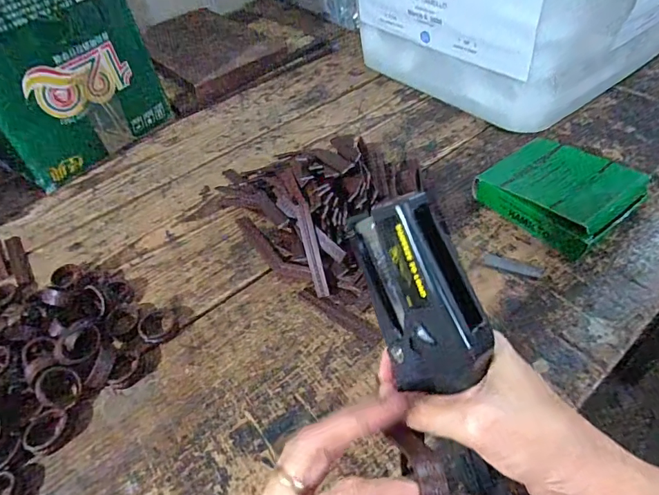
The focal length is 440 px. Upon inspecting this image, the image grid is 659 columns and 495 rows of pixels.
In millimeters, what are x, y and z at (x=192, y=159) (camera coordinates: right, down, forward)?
(-189, -121, 601)

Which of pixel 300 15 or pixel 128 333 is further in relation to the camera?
pixel 300 15

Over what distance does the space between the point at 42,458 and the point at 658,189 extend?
65.1cm

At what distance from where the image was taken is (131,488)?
320mm

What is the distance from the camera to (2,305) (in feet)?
1.392

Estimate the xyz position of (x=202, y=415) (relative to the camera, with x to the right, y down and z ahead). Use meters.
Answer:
(-0.103, 0.136, 0.354)

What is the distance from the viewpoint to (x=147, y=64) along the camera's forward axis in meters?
0.600

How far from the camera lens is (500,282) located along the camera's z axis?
1.368ft

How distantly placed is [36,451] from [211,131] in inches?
17.83

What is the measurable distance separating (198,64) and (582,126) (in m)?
0.586

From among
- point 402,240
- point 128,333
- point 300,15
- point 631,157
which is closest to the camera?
point 402,240

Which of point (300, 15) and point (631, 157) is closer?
point (631, 157)

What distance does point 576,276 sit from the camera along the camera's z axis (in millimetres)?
414

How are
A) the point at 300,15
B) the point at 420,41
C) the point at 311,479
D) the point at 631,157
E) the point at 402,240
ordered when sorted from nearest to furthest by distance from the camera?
the point at 311,479 < the point at 402,240 < the point at 631,157 < the point at 420,41 < the point at 300,15

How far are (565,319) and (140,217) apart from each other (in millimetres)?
470

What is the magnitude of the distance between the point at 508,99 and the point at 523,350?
32.9cm

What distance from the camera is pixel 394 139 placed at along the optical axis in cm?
58.6

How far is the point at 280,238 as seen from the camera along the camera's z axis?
46.9 centimetres

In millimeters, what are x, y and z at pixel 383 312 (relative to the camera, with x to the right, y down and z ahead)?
(31, 38, 253)

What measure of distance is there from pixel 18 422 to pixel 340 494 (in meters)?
0.301

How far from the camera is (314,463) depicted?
0.197 m

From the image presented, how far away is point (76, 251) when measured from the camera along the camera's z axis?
49.6cm

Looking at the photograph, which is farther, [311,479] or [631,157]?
[631,157]
